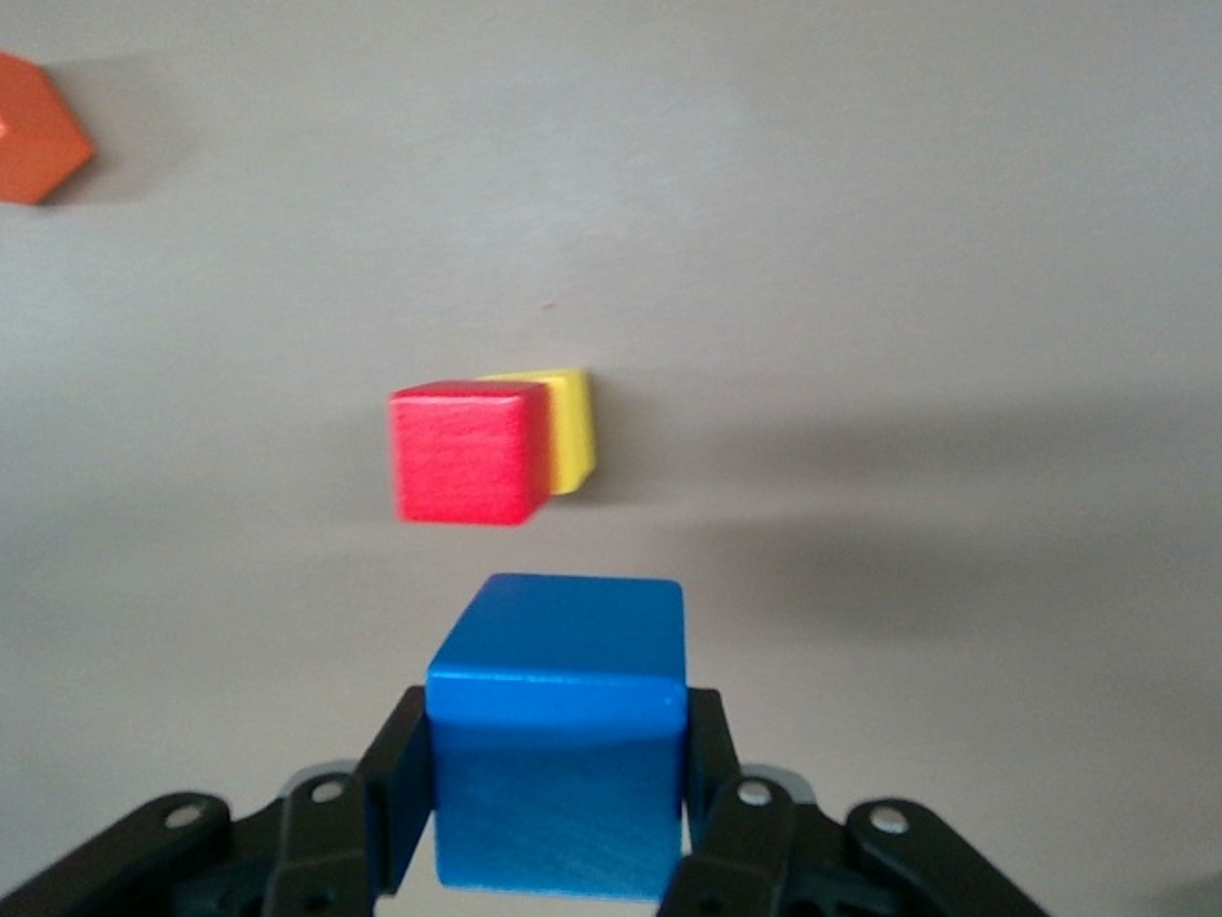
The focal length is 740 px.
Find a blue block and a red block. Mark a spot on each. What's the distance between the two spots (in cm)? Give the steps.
Blue block: at (558, 677), depth ≈ 13.6 cm
Red block: at (468, 440), depth ≈ 25.2 cm
Offset across the image ≈ 6.1 cm
Depth offset = 25.2 − 13.6 = 11.6 cm
Total distance = √(offset across the image² + depth offset²) = √(6.1² + 11.6²) = 13.1 cm
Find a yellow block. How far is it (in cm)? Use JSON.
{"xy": [569, 419], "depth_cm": 31.1}
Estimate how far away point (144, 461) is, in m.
0.39
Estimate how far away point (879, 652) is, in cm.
35.3
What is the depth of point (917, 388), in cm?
32.6
